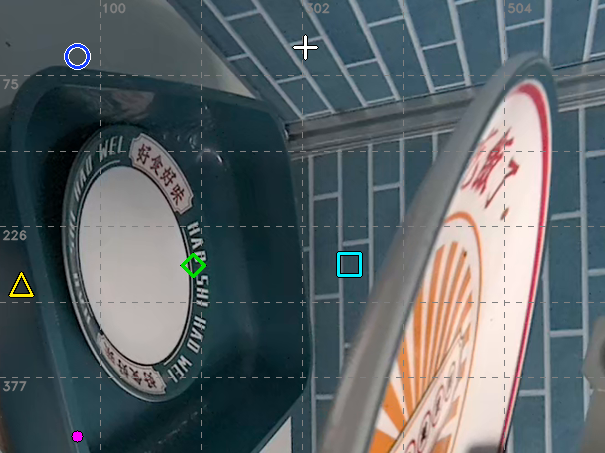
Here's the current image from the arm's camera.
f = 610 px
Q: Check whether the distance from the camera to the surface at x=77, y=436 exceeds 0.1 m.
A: yes
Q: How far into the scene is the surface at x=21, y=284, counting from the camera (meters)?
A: ~0.274 m
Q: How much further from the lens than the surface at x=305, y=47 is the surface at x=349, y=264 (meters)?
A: ~0.121 m
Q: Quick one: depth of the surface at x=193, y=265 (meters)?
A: ~0.494 m
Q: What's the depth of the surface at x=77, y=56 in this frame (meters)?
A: ~0.437 m
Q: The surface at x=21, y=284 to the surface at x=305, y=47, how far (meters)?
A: ~0.481 m
